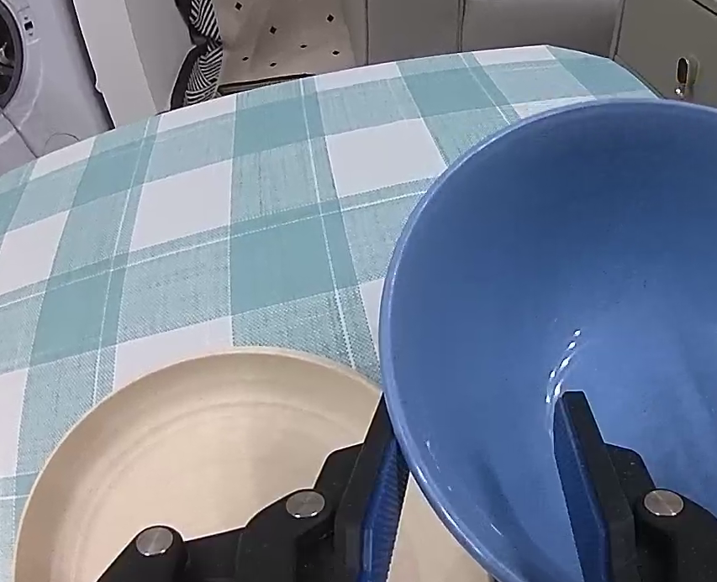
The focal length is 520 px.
<question>Give a pixel on the deep blue glazed ceramic bowl, and its distance along the optical axis in centimeters.</question>
<answer>(663, 306), 17 cm</answer>
<question>Which of pixel (380, 547) and the round cream plate at (192, 474) is at the greater distance from the camera?</question>
<answer>The round cream plate at (192, 474).</answer>
<question>In this image, is pixel (447, 212) over 11 cm away from the camera? (yes/no)</question>
<answer>Yes.</answer>
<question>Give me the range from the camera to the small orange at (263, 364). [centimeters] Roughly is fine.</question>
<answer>Not visible.</answer>
<question>Pixel (519, 11) is how far from the camera? [centimeters] Roughly is fine.</question>
<answer>84 cm.</answer>
